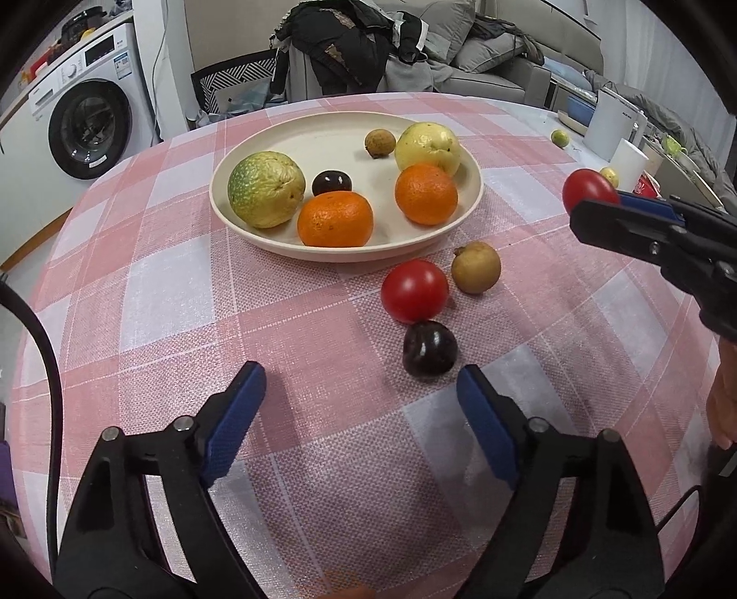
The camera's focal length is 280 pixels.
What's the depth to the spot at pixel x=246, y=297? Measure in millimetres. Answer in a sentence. The spot at pixel x=246, y=297 is at a depth of 144 mm.
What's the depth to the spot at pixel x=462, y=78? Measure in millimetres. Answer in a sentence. The spot at pixel x=462, y=78 is at a depth of 928 mm.
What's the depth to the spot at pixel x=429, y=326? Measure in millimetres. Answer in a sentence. The spot at pixel x=429, y=326 is at a depth of 112 mm.
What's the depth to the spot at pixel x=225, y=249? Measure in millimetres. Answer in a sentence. The spot at pixel x=225, y=249 is at a depth of 166 mm.
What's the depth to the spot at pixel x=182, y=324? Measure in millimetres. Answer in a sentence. The spot at pixel x=182, y=324 is at a depth of 133 mm.
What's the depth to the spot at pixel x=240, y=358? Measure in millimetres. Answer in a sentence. The spot at pixel x=240, y=358 is at a depth of 124 mm.
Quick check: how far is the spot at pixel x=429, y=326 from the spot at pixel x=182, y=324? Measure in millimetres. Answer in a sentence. Measured point to point, the spot at pixel x=429, y=326 and the spot at pixel x=182, y=324 are 128 mm apart.
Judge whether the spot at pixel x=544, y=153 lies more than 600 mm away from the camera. no
